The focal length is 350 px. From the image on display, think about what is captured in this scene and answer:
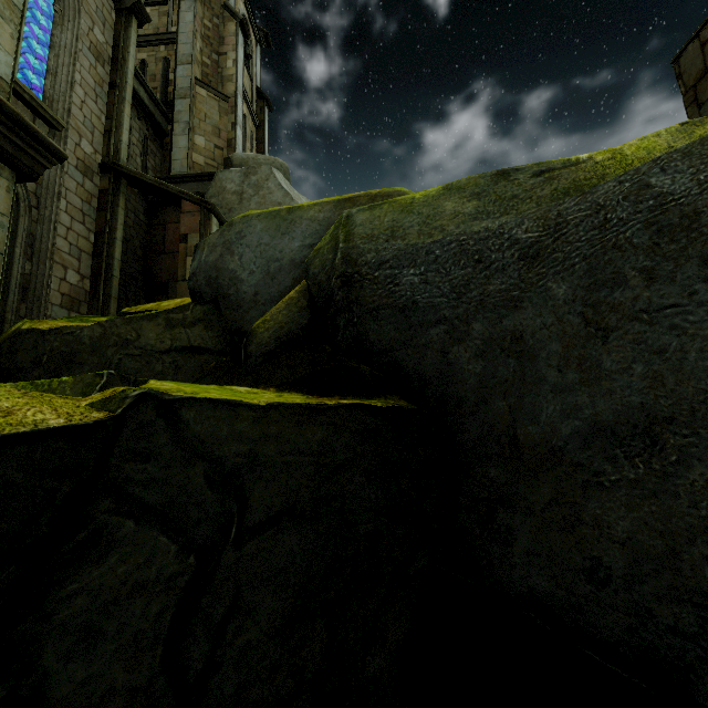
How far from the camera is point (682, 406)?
7.48 ft

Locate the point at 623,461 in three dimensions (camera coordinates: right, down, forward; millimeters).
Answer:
(1837, 736, 2414)

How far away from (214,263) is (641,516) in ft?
17.7

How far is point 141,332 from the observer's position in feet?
14.7

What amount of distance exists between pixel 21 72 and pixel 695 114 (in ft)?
59.9

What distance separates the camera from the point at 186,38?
1488 centimetres

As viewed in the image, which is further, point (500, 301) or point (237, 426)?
point (500, 301)

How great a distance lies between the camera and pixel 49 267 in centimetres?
870

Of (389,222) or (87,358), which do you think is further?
(87,358)

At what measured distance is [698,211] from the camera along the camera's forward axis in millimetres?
2291

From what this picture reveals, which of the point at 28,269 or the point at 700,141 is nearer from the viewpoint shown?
the point at 700,141

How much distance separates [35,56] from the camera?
35.3 feet

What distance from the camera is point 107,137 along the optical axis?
10.8 meters

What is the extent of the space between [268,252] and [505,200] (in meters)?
3.22

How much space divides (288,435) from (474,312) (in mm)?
1763

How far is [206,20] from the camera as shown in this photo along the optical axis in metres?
16.0

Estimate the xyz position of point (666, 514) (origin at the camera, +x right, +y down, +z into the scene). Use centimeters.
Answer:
(201, 103, 227)

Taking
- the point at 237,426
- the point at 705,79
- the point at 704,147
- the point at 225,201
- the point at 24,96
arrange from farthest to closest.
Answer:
the point at 225,201 > the point at 24,96 > the point at 705,79 > the point at 704,147 > the point at 237,426

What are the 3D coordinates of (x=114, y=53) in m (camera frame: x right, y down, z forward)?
(-7.67, -9.62, 11.34)

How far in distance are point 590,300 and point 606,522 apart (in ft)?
5.06

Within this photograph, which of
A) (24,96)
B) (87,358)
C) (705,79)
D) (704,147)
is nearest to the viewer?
(704,147)

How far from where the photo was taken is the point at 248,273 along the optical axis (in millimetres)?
4969

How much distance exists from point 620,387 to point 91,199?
510 inches
